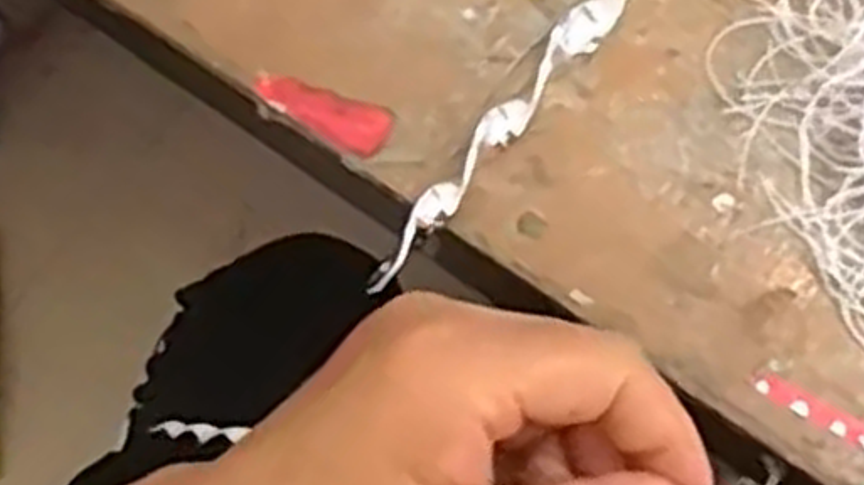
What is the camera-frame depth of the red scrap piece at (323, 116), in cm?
40.8
